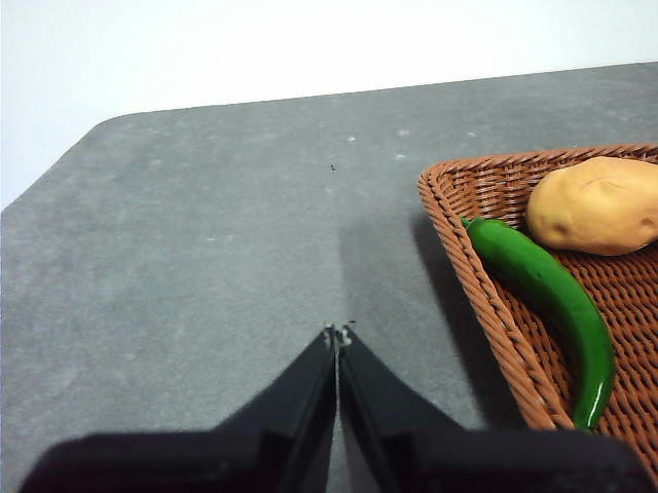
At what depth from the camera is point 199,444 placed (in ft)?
0.181

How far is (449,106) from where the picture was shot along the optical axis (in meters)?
0.640

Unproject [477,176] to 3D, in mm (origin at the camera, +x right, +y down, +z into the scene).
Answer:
(105, -53, 348)

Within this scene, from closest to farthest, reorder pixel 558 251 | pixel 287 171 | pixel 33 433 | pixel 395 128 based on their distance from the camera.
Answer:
pixel 33 433 → pixel 558 251 → pixel 287 171 → pixel 395 128

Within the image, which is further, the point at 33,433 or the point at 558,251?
the point at 558,251

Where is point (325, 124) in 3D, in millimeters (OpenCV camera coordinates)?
(-15, -162, 618)

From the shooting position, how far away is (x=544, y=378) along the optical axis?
0.183 m

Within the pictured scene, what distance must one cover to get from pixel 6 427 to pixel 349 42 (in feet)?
2.042

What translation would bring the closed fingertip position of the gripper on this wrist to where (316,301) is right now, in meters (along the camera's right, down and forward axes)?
(-0.014, 0.011, 0.192)

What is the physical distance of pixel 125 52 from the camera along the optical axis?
2.188 feet

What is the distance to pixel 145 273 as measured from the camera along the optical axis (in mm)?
366

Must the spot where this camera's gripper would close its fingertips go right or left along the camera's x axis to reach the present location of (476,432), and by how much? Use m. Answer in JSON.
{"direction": "right", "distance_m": 0.017}

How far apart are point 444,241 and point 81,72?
25.25 inches

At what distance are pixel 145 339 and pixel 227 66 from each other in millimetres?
506

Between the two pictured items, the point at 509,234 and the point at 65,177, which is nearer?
the point at 509,234

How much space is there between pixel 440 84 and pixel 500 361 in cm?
61.9

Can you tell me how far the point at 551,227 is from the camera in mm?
308

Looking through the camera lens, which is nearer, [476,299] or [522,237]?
[476,299]

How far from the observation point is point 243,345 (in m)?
0.295

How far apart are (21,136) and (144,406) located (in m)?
0.638

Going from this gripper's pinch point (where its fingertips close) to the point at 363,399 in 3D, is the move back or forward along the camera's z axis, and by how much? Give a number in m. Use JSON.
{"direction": "back", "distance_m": 0.044}

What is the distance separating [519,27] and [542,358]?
0.615 metres

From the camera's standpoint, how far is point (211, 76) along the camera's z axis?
2.282 feet

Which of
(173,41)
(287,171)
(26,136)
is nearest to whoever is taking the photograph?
(287,171)

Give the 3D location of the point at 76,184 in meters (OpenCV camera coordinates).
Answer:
(-0.287, -0.069, 0.518)

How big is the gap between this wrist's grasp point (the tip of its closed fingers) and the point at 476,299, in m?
0.111

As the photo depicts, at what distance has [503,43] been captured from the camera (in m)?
0.711
